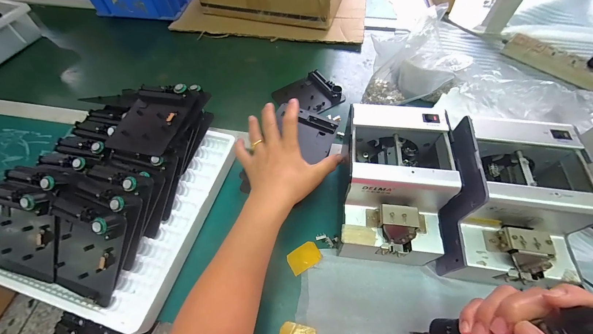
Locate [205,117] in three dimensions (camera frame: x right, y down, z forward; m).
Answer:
(-0.170, -0.093, 0.479)

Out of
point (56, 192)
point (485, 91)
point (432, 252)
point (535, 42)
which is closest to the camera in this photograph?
point (432, 252)

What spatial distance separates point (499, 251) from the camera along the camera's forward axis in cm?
30.2

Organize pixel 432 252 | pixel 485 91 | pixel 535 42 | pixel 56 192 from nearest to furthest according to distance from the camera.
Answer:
pixel 432 252 < pixel 56 192 < pixel 485 91 < pixel 535 42

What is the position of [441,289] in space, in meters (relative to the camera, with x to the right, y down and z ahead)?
(0.201, 0.169, 0.354)

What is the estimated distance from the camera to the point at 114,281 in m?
0.347

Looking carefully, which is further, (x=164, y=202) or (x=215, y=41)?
(x=215, y=41)

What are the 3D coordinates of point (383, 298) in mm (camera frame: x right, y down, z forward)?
(119, 179, 348)

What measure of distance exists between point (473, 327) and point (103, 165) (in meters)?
0.509

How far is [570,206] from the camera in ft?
0.873

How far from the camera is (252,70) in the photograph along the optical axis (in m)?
0.620

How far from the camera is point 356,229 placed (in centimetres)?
32.8

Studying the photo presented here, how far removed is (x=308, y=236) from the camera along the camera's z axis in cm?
40.2

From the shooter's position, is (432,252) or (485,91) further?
(485,91)

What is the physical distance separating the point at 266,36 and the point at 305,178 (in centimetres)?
51.5

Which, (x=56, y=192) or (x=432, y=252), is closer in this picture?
(x=432, y=252)

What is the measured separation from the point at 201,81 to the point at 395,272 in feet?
1.843

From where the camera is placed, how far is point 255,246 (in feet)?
0.929

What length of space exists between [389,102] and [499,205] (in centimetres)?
31.5

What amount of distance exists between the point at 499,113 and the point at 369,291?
0.333 meters

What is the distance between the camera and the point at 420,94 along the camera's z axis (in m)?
0.531

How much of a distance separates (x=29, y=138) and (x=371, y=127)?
68.2 centimetres

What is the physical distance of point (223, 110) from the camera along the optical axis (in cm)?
56.5
